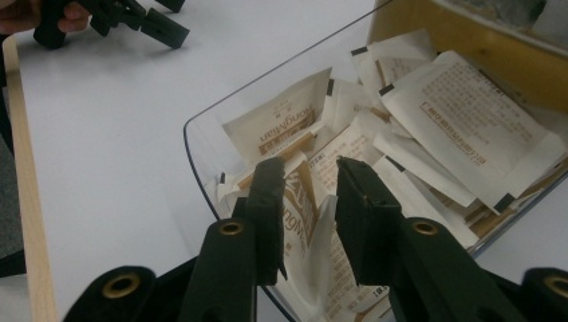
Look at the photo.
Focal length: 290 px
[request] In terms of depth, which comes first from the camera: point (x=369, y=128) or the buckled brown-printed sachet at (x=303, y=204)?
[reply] The buckled brown-printed sachet at (x=303, y=204).
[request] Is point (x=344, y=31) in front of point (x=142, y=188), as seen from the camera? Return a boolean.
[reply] True
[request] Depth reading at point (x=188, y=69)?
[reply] Roughly 272 millimetres.
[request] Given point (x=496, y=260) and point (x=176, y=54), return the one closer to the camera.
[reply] Point (x=496, y=260).
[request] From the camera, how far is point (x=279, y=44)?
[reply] Roughly 295 millimetres.
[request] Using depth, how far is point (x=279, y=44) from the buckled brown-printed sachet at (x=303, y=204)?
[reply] Roughly 234 millimetres.
